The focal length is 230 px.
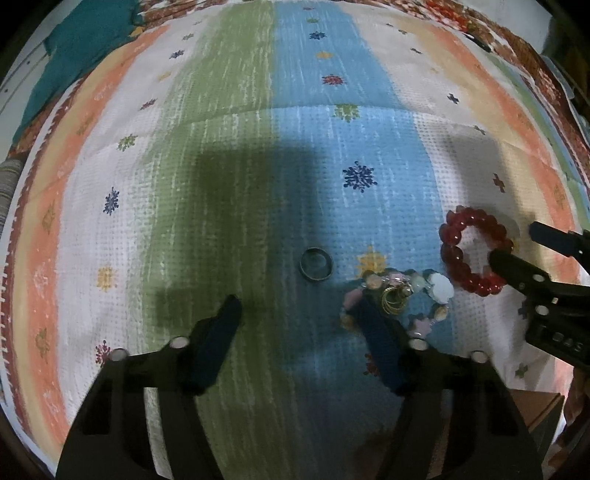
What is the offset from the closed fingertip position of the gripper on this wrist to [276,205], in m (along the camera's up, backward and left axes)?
(0.058, -0.003, 0.013)

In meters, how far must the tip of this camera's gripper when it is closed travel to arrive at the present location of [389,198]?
0.087

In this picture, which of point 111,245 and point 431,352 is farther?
point 111,245

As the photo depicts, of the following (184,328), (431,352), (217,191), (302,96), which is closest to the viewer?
(431,352)

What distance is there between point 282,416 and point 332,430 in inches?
1.23

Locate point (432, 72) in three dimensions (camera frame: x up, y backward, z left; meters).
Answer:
(0.212, -0.184, -0.166)

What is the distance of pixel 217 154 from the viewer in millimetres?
142

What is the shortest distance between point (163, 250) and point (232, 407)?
10.1 centimetres

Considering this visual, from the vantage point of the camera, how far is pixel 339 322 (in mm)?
117

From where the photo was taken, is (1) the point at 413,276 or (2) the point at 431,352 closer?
(2) the point at 431,352

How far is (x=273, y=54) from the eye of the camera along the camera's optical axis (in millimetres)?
182

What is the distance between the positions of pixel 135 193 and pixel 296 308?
13.9 cm

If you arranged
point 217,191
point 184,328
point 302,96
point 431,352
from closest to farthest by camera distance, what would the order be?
point 431,352, point 184,328, point 217,191, point 302,96

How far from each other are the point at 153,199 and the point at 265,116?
0.102m

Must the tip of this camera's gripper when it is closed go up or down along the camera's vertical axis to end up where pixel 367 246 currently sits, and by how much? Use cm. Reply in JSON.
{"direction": "up", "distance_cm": 3.3}

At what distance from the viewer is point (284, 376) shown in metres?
0.106

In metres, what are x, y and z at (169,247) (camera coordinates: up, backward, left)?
(-0.002, -0.123, 0.079)

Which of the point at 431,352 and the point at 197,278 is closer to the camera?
the point at 431,352

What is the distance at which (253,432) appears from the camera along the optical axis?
94mm

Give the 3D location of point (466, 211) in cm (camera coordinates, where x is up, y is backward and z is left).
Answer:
(2.4, -13.3, -12.4)

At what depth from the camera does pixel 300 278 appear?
12.2cm

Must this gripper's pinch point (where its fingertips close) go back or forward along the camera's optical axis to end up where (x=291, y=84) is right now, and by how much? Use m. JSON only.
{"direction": "forward", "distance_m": 0.035}

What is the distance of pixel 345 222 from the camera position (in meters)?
0.132

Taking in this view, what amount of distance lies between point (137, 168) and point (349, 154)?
16.1cm

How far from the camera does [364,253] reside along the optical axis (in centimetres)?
12.7

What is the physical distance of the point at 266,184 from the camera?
13.8cm

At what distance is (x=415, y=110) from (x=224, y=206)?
18.2 cm
